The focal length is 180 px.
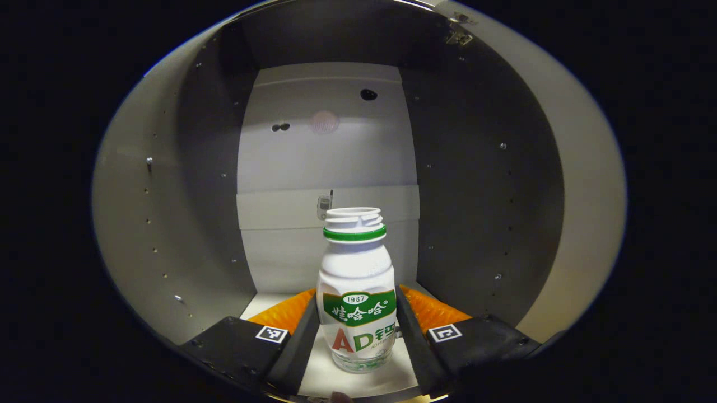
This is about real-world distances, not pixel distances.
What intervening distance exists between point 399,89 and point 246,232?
0.47 metres

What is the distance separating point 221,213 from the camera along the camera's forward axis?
22.2 cm

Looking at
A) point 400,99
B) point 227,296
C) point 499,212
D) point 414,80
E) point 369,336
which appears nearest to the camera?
point 369,336

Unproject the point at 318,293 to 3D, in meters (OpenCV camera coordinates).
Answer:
(-0.025, 0.066, 0.101)

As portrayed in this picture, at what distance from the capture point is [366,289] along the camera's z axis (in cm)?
8.9

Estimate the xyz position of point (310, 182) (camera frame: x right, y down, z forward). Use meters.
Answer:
(-0.079, -0.041, 0.296)

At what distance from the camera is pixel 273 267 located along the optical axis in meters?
0.29

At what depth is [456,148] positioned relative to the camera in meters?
0.20

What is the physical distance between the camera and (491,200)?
151mm

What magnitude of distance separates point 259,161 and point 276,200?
3.47 inches

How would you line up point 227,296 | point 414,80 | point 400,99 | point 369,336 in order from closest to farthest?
point 369,336 → point 227,296 → point 414,80 → point 400,99

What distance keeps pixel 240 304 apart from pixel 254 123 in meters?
0.38

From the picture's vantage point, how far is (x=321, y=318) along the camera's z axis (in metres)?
0.10

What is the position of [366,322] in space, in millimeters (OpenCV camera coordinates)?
(6, 83, 89)

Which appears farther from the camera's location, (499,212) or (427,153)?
(427,153)

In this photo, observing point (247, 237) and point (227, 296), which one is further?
point (247, 237)

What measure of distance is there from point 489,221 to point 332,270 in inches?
6.68

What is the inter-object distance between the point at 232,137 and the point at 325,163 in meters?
0.19

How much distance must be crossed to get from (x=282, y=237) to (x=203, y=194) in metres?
0.16

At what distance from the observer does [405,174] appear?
327mm

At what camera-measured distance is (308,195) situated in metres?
0.29

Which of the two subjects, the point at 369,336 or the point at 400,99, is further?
the point at 400,99

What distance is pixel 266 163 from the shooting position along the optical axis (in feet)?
0.92
